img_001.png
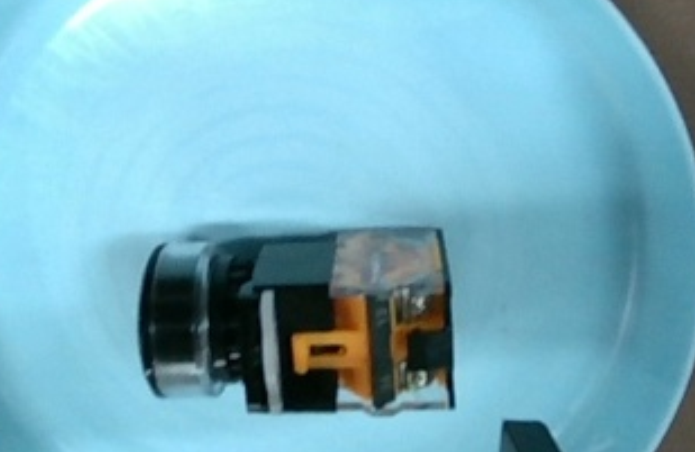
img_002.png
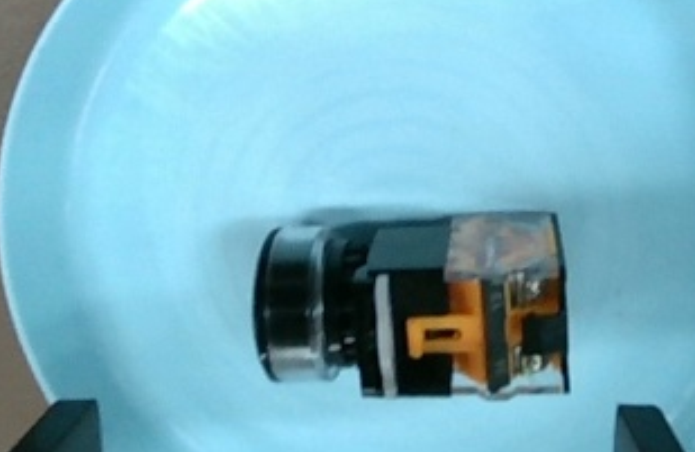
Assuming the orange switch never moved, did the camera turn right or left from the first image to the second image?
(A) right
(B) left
B
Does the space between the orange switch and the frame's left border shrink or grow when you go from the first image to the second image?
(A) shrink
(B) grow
B
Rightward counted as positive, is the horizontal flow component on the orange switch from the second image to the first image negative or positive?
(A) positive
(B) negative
B
